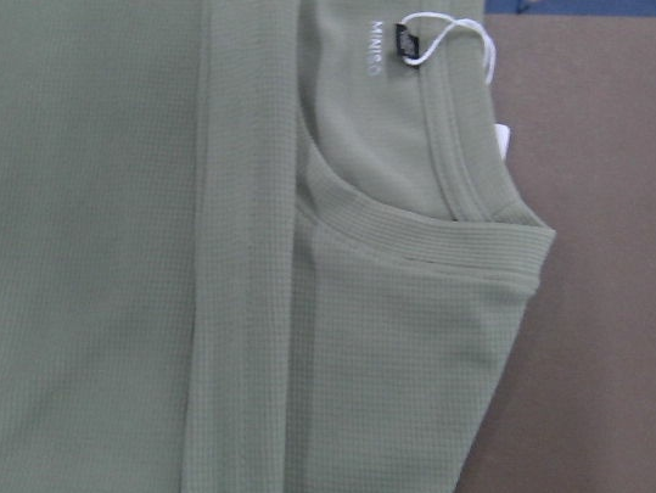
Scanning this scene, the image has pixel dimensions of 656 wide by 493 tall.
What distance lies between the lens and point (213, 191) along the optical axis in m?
0.221

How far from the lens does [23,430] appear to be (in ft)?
0.676

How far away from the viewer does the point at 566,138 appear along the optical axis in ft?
0.729

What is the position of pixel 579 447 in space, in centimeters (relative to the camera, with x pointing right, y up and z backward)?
(8.9, -7.1, -19.8)

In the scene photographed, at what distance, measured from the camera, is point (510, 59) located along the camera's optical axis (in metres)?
0.230

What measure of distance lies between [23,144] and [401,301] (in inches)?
6.56

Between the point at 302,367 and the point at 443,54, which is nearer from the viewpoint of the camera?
the point at 302,367

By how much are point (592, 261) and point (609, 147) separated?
4.6cm

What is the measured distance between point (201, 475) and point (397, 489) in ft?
0.229

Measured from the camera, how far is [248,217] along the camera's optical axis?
0.217m

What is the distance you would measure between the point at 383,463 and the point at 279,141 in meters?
0.127

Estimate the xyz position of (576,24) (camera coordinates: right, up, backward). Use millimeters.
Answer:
(101, 90, -232)

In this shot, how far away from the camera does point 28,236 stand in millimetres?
223

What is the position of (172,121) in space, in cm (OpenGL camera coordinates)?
(-6.4, 5.1, -23.1)

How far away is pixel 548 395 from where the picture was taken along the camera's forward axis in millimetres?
202

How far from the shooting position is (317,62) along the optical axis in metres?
0.231

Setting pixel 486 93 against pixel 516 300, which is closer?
pixel 516 300

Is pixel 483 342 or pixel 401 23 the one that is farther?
pixel 401 23

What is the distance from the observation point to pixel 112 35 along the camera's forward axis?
240 millimetres

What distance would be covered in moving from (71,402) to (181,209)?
83 millimetres

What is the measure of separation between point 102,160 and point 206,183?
4.5cm
